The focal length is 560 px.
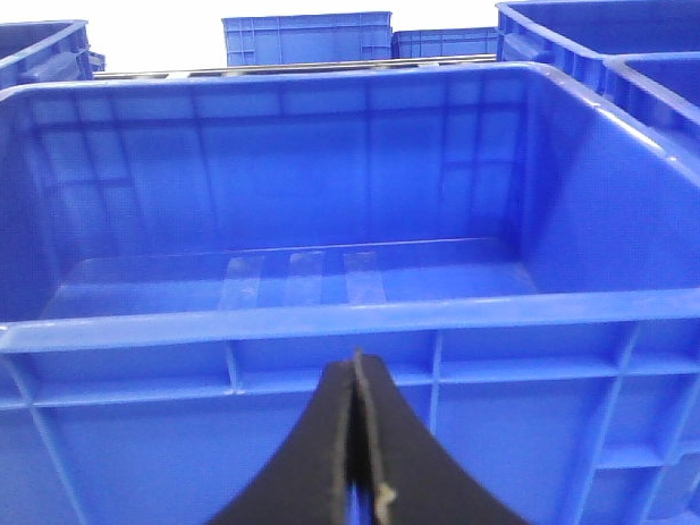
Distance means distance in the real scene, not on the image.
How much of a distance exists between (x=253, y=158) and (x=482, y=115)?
0.192 m

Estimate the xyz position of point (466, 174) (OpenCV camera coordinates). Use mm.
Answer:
(101, -77, 484)

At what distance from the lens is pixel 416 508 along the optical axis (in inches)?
2.60

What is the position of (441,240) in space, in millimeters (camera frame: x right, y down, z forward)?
(85, -20, 517)

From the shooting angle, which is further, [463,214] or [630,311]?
[463,214]

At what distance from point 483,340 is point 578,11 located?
685 millimetres

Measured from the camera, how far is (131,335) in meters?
0.172

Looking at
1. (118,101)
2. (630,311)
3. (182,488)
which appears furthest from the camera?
(118,101)

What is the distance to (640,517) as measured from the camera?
23.6 centimetres

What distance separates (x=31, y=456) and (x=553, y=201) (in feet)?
1.166

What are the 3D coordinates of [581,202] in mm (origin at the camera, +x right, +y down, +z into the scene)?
(151, -39, 367)

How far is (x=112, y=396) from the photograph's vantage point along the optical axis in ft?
0.612

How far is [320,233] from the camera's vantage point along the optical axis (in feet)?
1.665

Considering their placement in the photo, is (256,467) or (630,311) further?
(256,467)

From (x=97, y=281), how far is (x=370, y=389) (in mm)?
443

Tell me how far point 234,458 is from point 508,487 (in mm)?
110

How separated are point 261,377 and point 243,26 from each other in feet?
4.454

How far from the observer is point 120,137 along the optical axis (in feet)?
1.483

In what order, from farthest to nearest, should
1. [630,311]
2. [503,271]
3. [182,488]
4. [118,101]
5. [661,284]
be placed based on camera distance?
[503,271] → [118,101] → [661,284] → [182,488] → [630,311]

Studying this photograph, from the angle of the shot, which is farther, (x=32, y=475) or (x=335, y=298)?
(x=335, y=298)

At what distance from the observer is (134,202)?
48.3 centimetres

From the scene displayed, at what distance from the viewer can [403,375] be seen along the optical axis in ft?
0.618

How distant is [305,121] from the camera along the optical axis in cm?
45.1
